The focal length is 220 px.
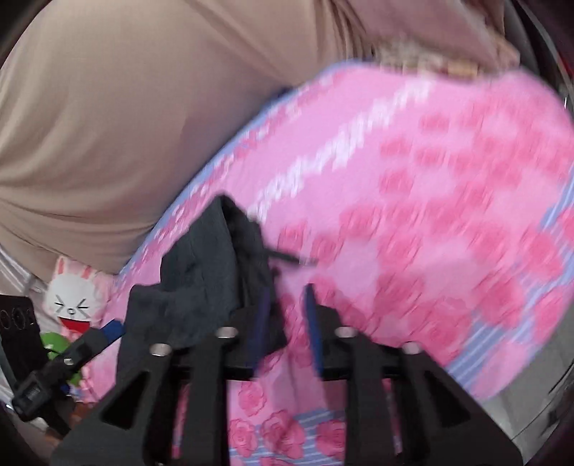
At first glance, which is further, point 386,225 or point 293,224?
point 293,224

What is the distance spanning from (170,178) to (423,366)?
2.243ft

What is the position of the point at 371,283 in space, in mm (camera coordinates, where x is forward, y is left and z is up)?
(148, -63, -35)

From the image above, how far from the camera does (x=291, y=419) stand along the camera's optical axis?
0.116 meters

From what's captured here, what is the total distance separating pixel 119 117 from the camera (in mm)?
373

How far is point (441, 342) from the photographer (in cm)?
9.1

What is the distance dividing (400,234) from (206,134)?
554 mm

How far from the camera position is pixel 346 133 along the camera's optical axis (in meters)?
0.280

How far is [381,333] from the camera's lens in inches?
4.77

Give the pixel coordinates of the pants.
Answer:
(212, 265)

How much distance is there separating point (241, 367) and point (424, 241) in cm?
14.2

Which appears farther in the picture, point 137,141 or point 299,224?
point 137,141

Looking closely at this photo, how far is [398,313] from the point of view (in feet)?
0.398

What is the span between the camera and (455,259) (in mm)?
112

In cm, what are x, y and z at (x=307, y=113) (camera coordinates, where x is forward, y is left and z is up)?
(40.0, -4.7, 24.4)

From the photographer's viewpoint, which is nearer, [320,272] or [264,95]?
[320,272]

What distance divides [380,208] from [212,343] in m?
0.168

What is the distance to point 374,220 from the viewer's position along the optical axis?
178mm
